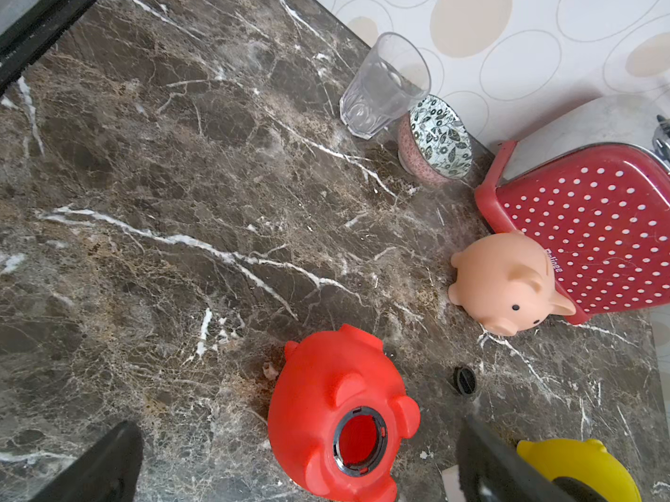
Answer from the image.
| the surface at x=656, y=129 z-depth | 438 mm |
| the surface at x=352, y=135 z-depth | 440 mm |
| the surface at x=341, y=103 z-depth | 438 mm |
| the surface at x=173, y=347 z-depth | 253 mm |
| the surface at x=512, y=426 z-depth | 452 mm |
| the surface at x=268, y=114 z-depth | 373 mm |
